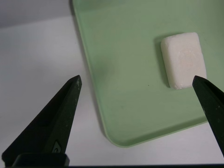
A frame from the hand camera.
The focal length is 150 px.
What gripper opening do I need for the white soap bar at pixel (183, 60)? Roughly is fine. Somewhere near 6 centimetres.
Let me know the depth of the white soap bar at pixel (183, 60). Roughly is fine. About 24 centimetres.
